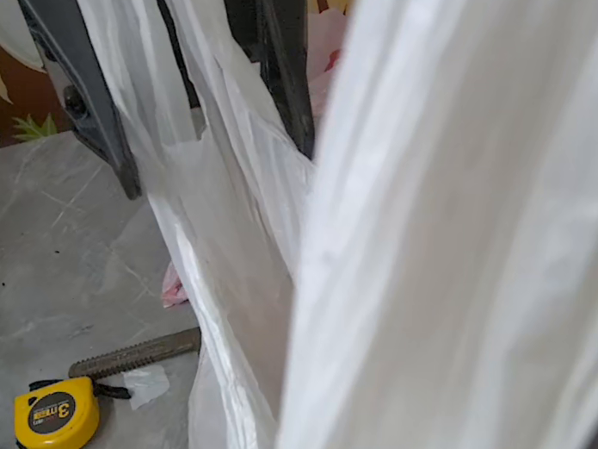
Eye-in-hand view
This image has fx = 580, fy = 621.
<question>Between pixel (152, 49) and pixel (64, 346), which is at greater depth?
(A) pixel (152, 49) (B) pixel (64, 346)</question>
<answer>(B) pixel (64, 346)</answer>
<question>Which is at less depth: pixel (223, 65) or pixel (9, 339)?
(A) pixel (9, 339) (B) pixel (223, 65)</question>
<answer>(B) pixel (223, 65)</answer>
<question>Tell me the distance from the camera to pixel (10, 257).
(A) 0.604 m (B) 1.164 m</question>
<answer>(A) 0.604 m</answer>
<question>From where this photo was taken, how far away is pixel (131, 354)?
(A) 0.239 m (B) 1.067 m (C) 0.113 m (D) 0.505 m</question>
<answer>(D) 0.505 m</answer>
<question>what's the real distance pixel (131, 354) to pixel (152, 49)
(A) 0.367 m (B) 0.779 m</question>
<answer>(A) 0.367 m</answer>
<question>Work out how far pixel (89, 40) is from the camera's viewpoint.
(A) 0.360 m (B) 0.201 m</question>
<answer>(B) 0.201 m</answer>
